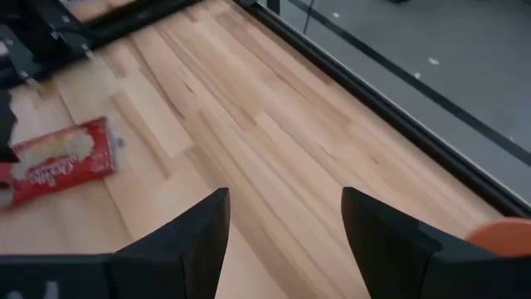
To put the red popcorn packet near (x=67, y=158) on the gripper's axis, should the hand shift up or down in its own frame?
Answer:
down
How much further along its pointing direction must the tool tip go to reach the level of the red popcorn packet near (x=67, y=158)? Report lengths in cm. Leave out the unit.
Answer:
26.9
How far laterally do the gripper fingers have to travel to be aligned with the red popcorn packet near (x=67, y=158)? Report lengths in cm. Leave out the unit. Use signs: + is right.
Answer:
-30.0
